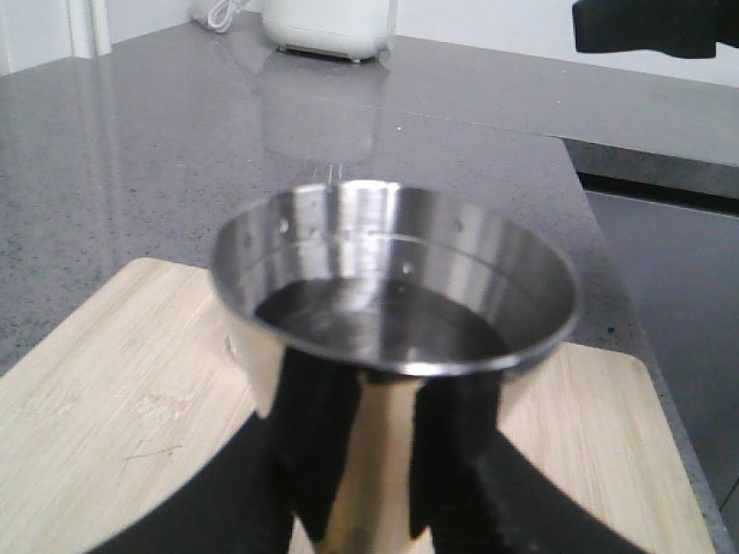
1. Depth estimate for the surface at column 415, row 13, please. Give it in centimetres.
117.7
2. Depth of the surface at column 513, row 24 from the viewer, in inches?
46.0
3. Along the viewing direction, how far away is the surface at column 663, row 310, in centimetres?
81.6
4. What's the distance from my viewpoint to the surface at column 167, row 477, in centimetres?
21.3
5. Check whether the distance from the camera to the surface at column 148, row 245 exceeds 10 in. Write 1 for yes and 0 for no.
1
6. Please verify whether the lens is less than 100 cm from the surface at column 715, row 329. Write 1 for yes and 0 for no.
1
